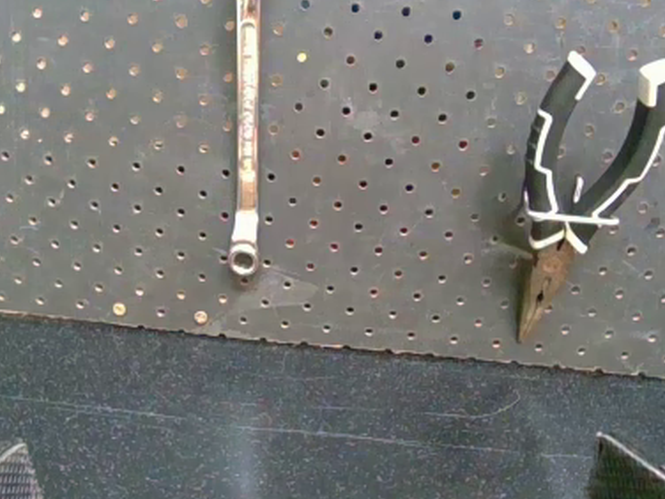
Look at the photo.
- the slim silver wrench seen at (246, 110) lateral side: left
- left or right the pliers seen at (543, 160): right
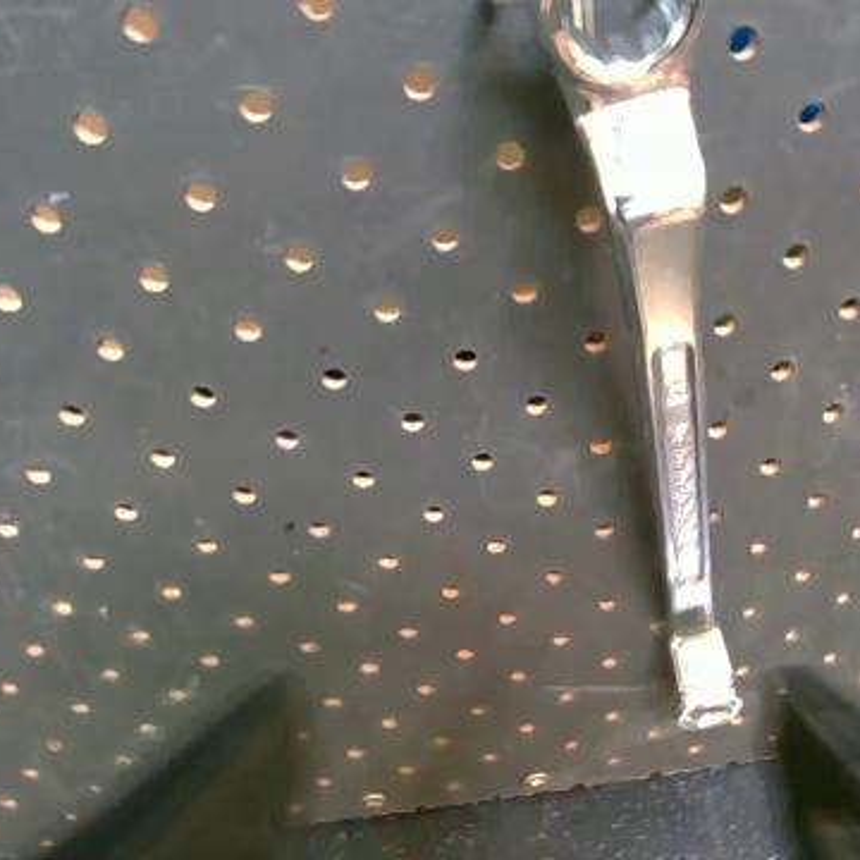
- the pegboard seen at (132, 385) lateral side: left
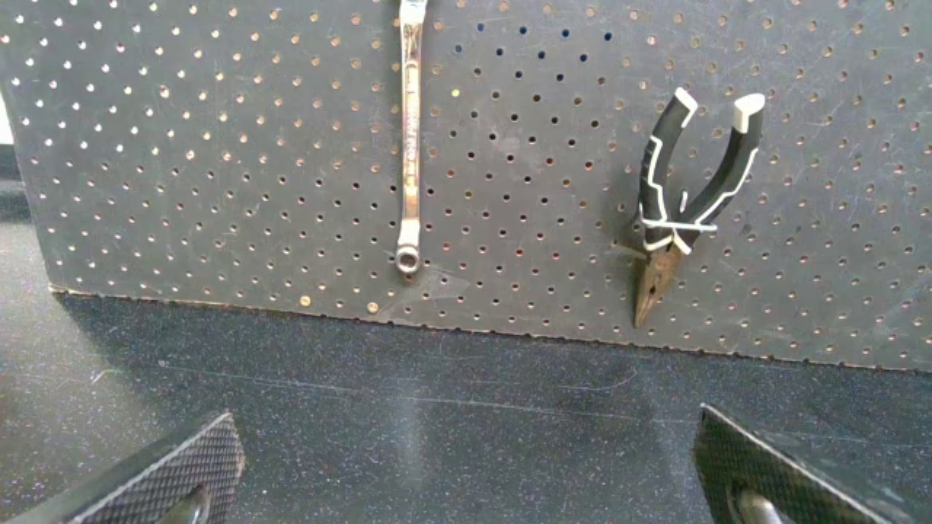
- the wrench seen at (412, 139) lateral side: left
